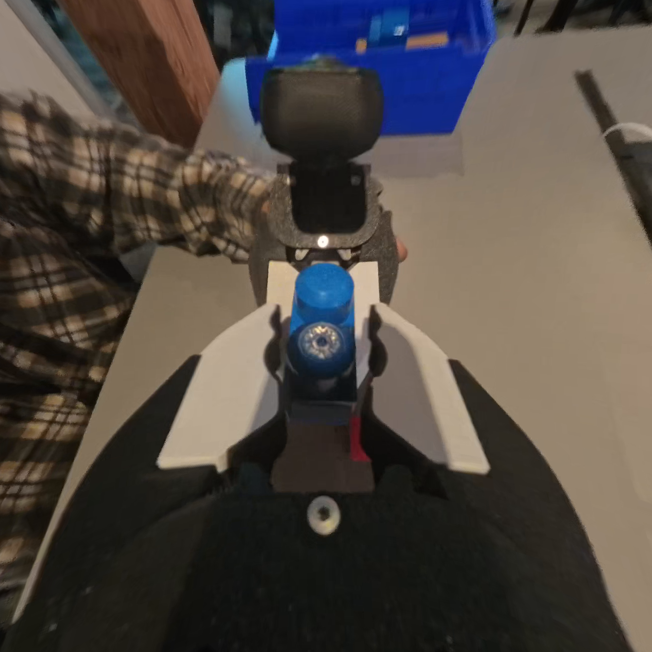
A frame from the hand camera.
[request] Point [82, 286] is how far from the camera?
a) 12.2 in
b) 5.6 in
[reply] a
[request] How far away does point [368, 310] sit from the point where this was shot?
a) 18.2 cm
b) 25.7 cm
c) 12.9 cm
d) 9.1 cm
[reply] a
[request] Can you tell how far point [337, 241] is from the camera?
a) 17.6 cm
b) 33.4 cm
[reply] a
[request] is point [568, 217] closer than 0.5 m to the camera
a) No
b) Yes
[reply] b
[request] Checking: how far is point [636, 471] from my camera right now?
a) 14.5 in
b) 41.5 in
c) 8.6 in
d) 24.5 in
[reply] c
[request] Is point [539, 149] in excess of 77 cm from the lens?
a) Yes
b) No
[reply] b
